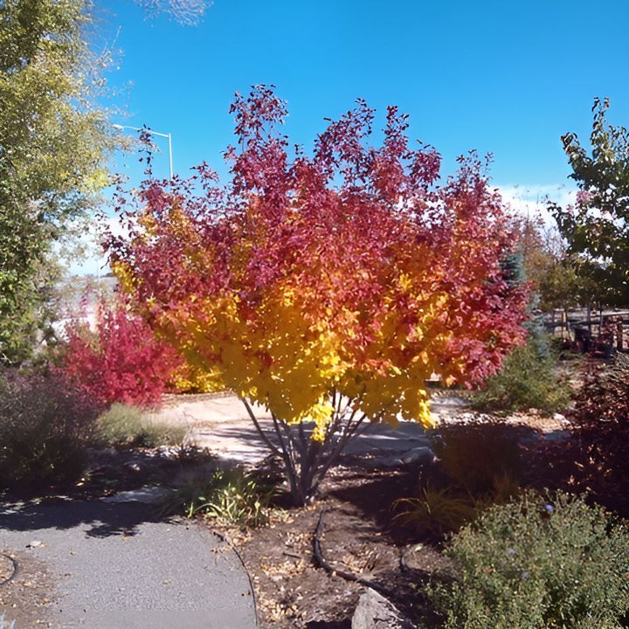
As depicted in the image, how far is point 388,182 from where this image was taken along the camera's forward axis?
4953 mm

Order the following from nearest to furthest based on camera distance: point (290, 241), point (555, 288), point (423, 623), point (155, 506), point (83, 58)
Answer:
point (423, 623)
point (290, 241)
point (155, 506)
point (83, 58)
point (555, 288)

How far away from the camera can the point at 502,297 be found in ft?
18.4

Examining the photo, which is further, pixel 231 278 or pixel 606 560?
pixel 231 278

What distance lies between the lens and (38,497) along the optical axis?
6363 millimetres

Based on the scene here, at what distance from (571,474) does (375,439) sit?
4.10 meters

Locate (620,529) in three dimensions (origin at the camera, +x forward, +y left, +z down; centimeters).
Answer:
(371, -170, 119)

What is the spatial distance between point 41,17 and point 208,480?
18.8 feet

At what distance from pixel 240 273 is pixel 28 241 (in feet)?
6.58

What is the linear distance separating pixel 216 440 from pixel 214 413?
235 centimetres

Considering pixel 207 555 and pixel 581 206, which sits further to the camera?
pixel 581 206

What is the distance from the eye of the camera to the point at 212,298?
4.86 m

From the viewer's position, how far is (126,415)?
344 inches

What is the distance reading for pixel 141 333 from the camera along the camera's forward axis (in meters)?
10.5

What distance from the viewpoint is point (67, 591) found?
427 cm

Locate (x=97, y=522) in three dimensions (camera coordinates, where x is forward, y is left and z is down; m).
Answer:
(5.61, 1.82, 1.74)

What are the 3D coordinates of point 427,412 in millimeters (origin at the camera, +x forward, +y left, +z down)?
(5016, -847, 735)

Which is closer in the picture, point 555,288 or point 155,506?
point 155,506

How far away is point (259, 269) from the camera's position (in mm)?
4473

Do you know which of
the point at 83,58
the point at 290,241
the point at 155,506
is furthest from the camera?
the point at 83,58

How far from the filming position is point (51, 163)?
358 inches

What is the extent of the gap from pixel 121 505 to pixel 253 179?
3.25 metres

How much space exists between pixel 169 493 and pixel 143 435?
8.63 feet
